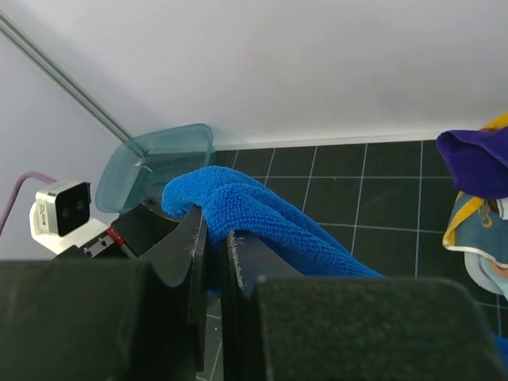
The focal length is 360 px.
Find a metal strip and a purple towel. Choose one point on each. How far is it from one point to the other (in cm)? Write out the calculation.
Metal strip: at (66, 80), depth: about 92.6 cm
Purple towel: at (477, 155), depth: about 48.5 cm
Difference in the image plane: about 78.1 cm
Depth difference = 92.6 - 48.5 = 44.1 cm
Total distance = sqrt(difference in the image plane^2 + depth difference^2) = sqrt(78.1^2 + 44.1^2) = 89.7 cm
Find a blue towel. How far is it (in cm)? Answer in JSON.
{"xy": [236, 202], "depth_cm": 11.6}
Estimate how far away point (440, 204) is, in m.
0.620
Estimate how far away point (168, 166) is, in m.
1.037
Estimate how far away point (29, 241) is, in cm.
86.3
